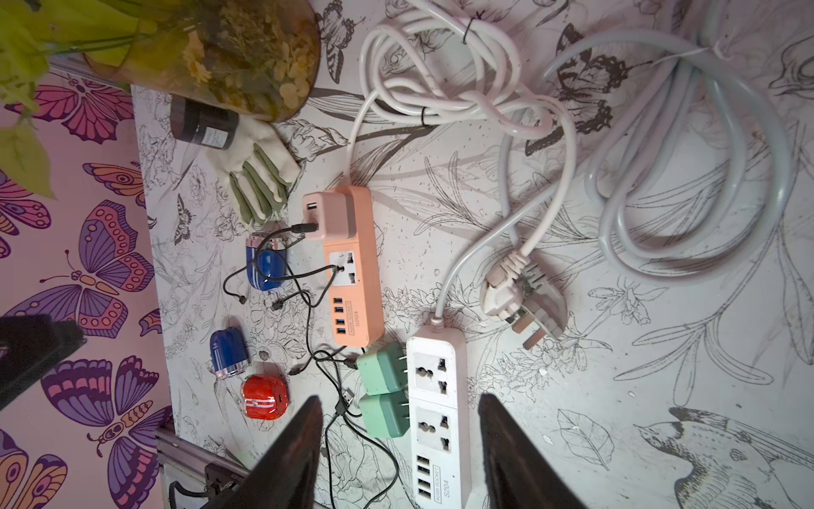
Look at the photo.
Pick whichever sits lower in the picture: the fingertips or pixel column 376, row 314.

The fingertips.

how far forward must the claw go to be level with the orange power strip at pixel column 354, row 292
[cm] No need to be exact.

19 cm.

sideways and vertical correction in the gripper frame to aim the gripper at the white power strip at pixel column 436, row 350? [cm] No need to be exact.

Right by 3 cm and down by 10 cm.

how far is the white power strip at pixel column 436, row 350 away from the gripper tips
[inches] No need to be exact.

7 in.

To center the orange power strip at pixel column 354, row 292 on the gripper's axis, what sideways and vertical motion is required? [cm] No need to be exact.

Left by 5 cm and down by 8 cm.

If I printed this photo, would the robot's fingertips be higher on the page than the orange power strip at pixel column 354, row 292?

No.

